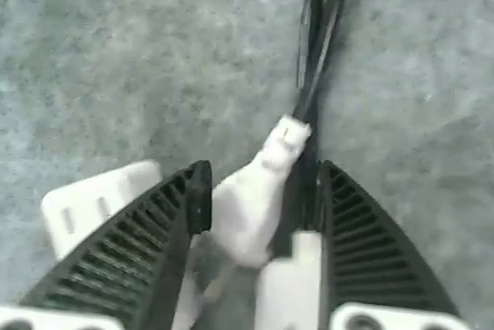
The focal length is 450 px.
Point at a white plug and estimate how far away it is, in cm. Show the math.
Location: (248, 198)
Endpoints: (230, 256), (272, 131)
Size in pixels = sqrt((272 - 230)^2 + (256 - 131)^2) = 132 px
Actual size: about 3.6 cm
Depth = focal length * actual size / size in pixels = 450 * 3.6 / 132 = 12.3 cm
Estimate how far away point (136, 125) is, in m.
0.14
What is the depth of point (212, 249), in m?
0.13
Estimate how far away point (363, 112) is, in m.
0.12
